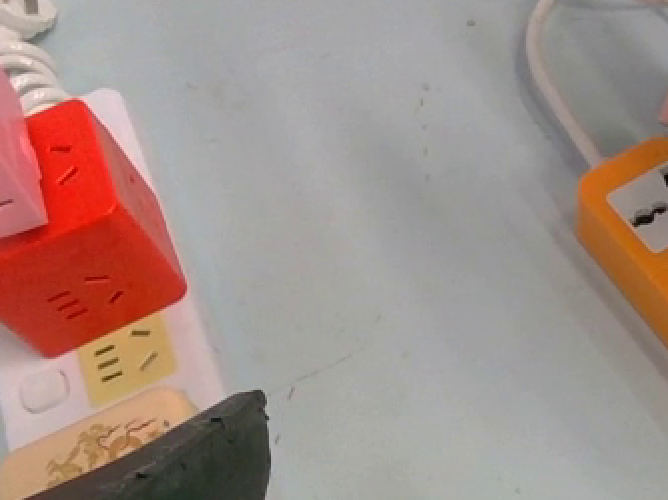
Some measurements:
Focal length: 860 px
Tell me how far into the scene the white strip located at 126,365 sits, measured from the camera. (in cm) Roughly is fine. approx. 34 cm
How much distance separates the camera from point 487,248, in cm? Roughly is fine. approx. 36 cm
Camera-to-red cube adapter located at 66,236 range, in cm? Roughly is fine. approx. 31 cm
